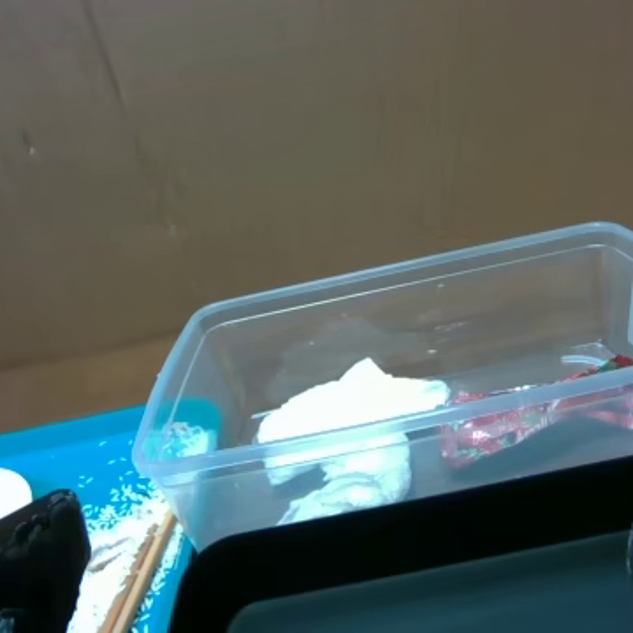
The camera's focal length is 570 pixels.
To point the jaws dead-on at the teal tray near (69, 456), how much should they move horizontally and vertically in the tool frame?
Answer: left by 0.23 meters / down by 0.22 meters
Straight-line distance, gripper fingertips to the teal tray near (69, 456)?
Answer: 0.43 meters
